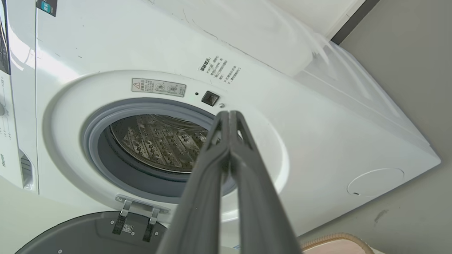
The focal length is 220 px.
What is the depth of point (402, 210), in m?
0.458
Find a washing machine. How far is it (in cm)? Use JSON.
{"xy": [126, 43], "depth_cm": 27.1}
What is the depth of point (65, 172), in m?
0.478
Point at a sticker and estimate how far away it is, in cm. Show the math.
Position in the image: (141, 84)
Edges: (131, 84), (185, 90)
Span in pixels = √((185 - 131)² + (90 - 84)²) = 54 px
Actual span ≈ 8.1 cm
Depth = focal length × actual span / span in pixels = 220 × 8.1 / 54 = 33.0 cm
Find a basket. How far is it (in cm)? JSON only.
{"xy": [339, 250], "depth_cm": 43.9}
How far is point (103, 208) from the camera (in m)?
0.565
